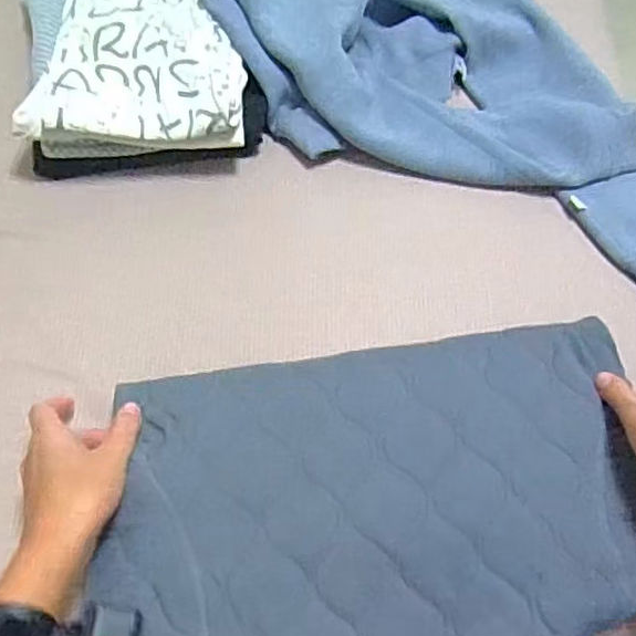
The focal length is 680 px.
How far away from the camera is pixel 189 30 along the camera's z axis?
64.1cm

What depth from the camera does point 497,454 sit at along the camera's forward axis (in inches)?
19.16

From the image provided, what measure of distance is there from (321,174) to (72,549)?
1.323ft

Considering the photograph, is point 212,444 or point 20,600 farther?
point 212,444

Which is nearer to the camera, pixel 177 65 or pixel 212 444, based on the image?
pixel 212 444

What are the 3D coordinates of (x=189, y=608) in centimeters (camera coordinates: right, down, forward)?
(-8.4, 19.1, 44.8)

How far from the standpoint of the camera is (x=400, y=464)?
1.572 ft

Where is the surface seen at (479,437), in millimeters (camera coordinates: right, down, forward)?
(119, 88, 492)

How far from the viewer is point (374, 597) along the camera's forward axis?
0.450 m

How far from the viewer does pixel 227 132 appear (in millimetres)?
622

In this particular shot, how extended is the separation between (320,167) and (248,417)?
275 millimetres

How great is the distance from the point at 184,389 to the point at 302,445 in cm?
10.7

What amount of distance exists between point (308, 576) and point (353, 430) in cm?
10.4

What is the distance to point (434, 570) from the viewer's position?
18.07 inches

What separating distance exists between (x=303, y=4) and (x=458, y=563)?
524 mm

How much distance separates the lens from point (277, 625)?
44.3 cm

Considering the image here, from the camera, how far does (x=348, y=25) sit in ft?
2.218

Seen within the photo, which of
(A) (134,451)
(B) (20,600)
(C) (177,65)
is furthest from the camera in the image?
(C) (177,65)

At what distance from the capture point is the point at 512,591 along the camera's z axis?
0.453 metres

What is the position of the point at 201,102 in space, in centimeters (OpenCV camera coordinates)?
(-10.2, -19.1, 62.0)

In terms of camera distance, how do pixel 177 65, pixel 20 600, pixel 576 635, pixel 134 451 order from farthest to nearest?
pixel 177 65 → pixel 134 451 → pixel 576 635 → pixel 20 600

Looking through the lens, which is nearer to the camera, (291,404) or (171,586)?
(171,586)

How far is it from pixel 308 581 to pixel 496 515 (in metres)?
0.138
